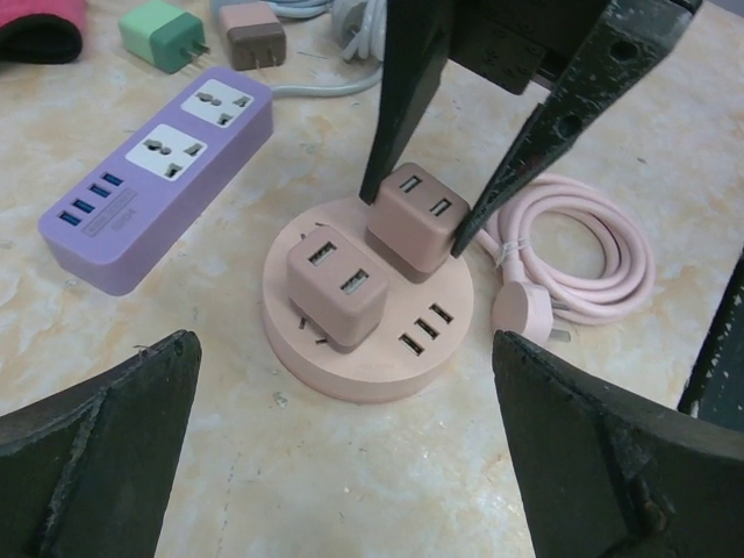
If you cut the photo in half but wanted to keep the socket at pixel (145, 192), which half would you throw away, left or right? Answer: right
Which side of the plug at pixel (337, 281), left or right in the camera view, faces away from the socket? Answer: right
